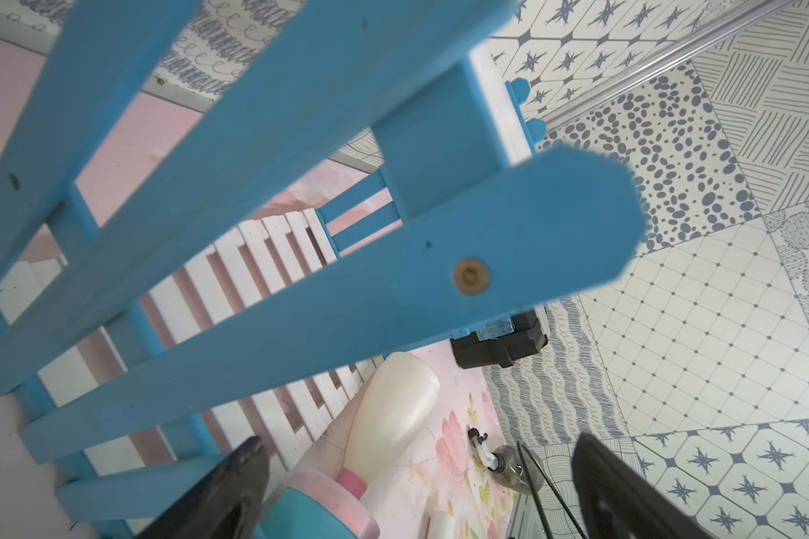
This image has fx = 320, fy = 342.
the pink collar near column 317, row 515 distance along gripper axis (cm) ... 6.3
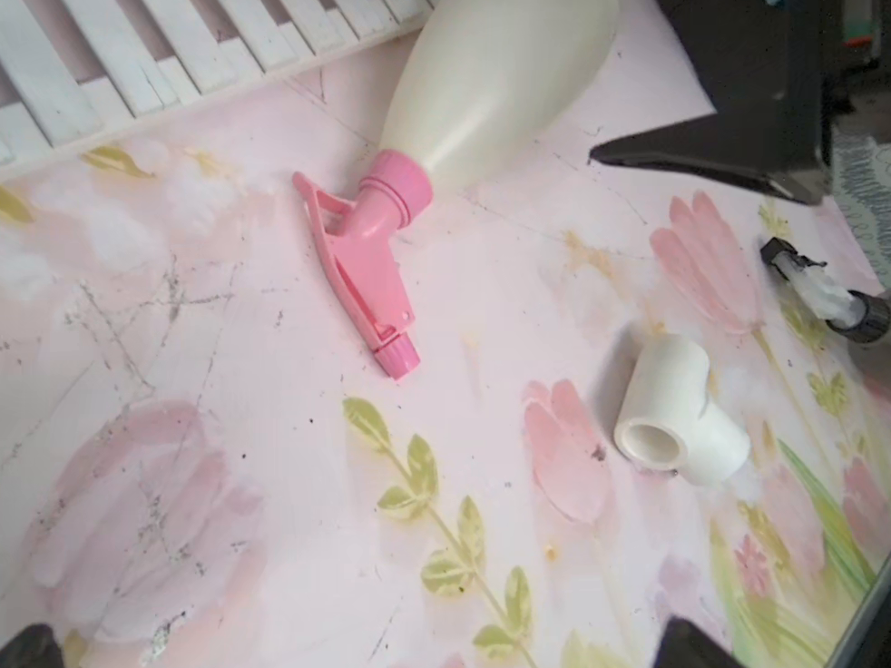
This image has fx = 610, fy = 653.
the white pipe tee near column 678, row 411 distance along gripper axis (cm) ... 18.2
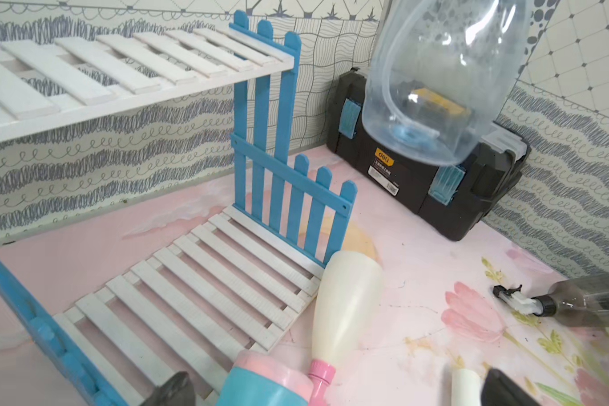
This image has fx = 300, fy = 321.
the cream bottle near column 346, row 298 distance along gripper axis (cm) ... 22.8
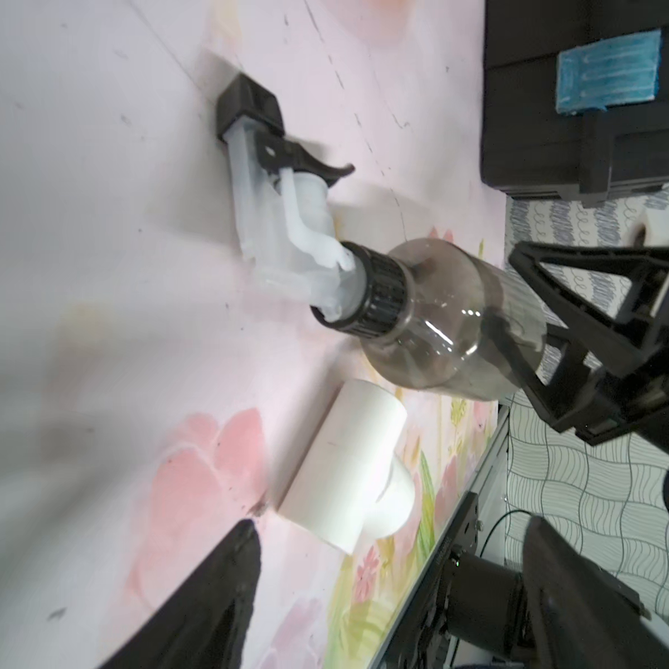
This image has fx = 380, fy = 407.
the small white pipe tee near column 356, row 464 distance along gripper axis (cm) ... 5.2
